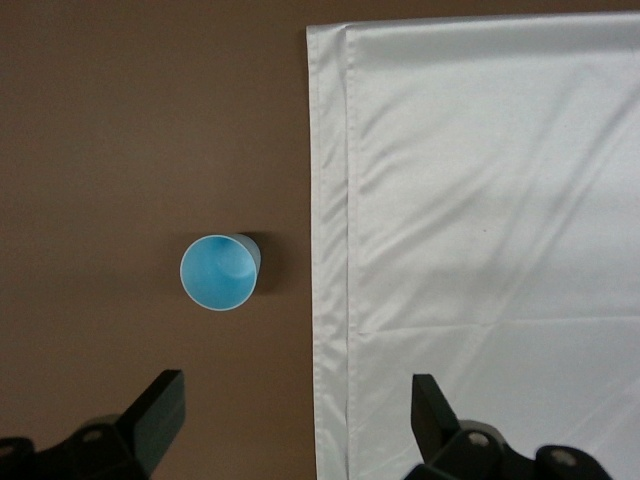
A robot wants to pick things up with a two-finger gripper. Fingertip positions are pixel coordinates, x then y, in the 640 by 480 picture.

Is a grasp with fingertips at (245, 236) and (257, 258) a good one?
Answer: No

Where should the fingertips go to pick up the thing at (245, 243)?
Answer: [[236, 256], [257, 233]]

